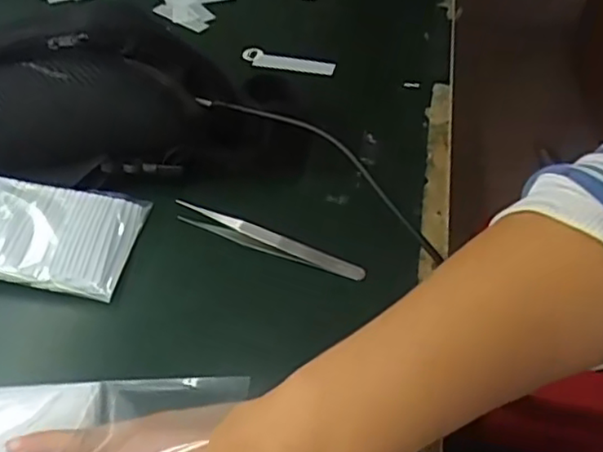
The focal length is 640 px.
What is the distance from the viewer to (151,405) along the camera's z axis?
11.78 inches

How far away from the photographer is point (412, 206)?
440mm

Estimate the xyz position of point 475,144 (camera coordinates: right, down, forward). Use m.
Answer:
(0.432, -0.201, 1.669)

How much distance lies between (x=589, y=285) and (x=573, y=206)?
1.49 inches

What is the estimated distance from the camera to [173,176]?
1.461ft

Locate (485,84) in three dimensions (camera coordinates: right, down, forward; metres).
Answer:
(0.427, -0.330, 1.573)

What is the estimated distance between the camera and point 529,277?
29.3 centimetres

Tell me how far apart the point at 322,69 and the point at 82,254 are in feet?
0.896

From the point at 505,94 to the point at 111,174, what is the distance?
1.332 m

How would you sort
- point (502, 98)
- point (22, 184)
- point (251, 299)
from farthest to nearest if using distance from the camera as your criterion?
point (502, 98)
point (22, 184)
point (251, 299)

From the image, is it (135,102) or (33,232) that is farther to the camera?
(135,102)

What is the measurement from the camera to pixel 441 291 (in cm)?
29.8

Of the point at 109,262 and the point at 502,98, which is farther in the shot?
the point at 502,98

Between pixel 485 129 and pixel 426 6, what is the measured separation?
42.39 inches

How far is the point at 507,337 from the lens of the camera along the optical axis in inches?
11.51

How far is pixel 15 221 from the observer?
402 millimetres

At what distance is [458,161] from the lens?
1676 mm

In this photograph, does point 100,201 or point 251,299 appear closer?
point 251,299

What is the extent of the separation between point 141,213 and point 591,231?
27.1 cm

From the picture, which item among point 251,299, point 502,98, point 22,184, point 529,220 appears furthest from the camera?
point 502,98

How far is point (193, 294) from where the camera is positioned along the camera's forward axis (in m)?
0.386

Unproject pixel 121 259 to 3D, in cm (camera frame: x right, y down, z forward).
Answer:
(-11.4, 2.1, 39.6)

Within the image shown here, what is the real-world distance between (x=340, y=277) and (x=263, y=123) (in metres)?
0.131
